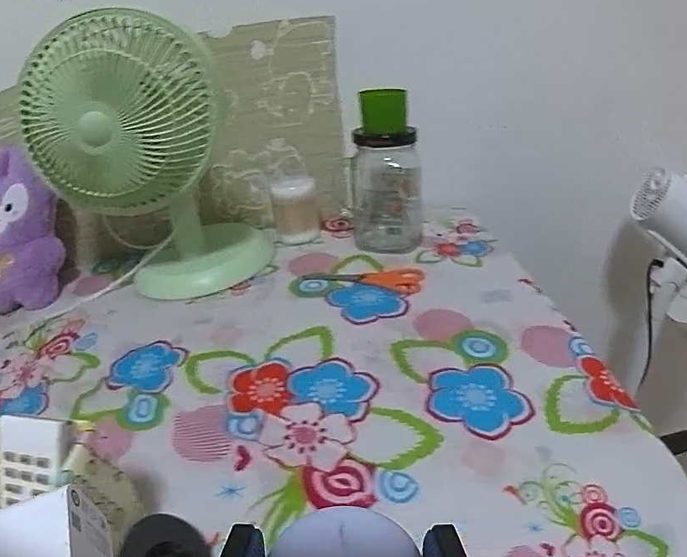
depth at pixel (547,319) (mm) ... 456
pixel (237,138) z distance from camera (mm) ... 654
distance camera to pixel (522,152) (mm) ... 709
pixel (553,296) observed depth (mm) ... 825
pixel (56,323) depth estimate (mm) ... 537
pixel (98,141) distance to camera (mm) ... 419
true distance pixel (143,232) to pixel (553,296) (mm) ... 647
